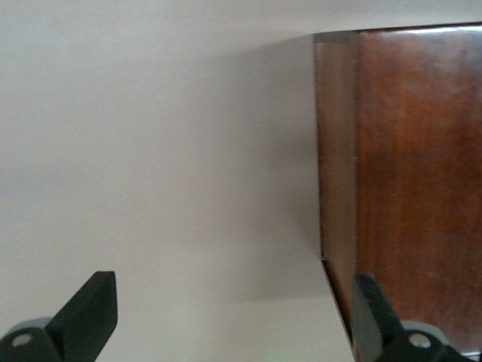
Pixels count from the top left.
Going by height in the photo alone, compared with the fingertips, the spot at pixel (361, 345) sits lower.
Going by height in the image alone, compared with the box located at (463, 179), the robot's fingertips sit lower.
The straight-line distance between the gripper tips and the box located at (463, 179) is 29.8 centimeters.
